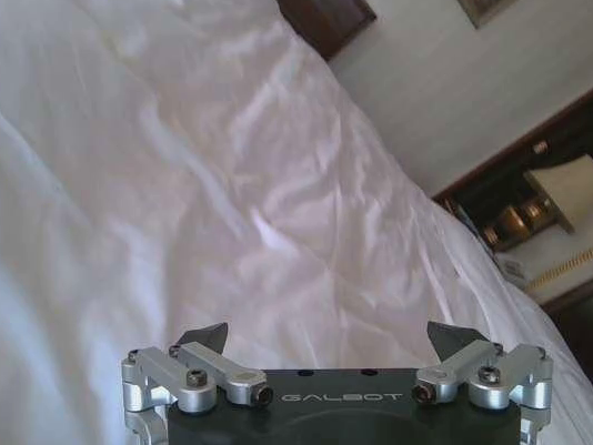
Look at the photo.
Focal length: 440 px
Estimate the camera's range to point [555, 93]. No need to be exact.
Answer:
11 feet
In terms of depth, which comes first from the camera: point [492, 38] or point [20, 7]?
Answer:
Point [20, 7]
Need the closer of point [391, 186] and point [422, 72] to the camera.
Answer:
Point [391, 186]
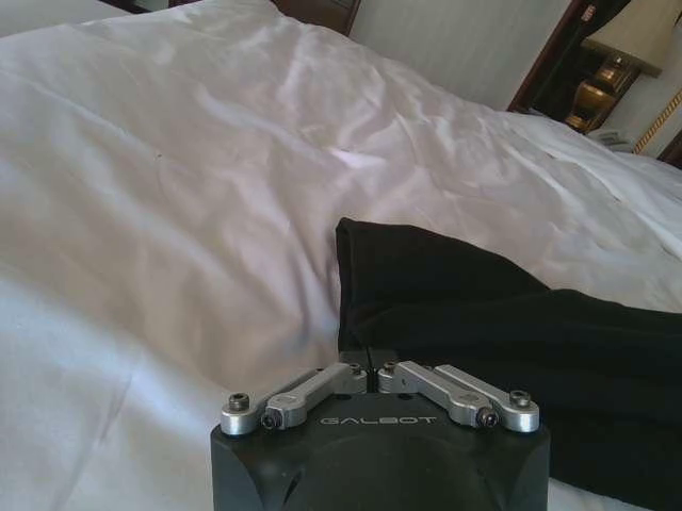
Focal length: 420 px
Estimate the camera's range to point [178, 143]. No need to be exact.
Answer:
1 foot
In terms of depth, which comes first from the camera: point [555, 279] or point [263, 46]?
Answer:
Point [555, 279]
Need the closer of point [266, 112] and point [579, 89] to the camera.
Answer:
Point [266, 112]
